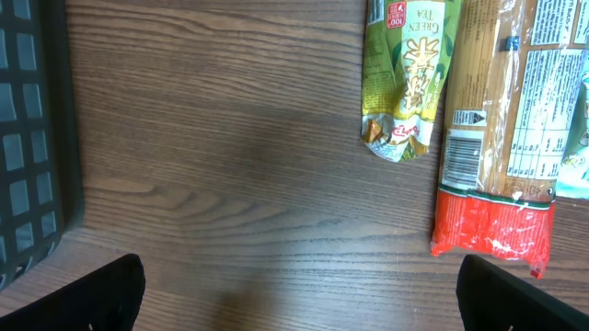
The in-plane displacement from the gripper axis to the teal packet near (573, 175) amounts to 20.0 centimetres to the right and 2.7 centimetres down.
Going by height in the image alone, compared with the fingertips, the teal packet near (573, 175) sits higher.
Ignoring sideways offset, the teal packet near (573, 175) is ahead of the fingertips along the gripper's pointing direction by 11.8 centimetres.
